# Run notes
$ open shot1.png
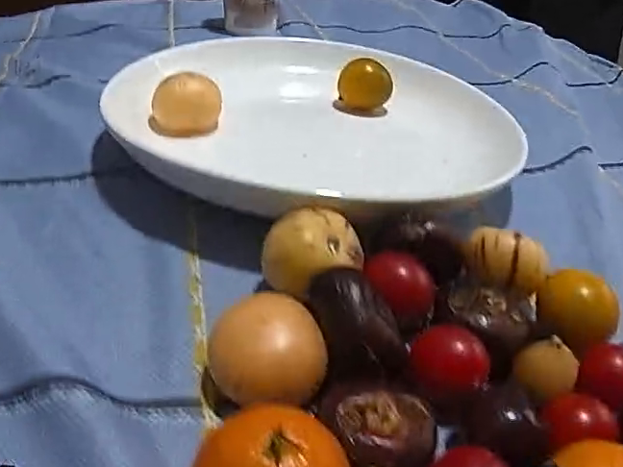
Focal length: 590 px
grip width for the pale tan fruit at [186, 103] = 4.2 cm
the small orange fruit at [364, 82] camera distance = 37.1 cm
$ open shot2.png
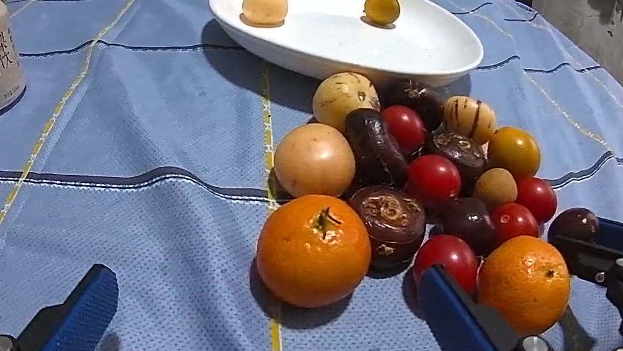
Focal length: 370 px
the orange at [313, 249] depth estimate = 12.9 cm
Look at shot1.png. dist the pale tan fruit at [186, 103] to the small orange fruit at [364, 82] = 12.1 cm
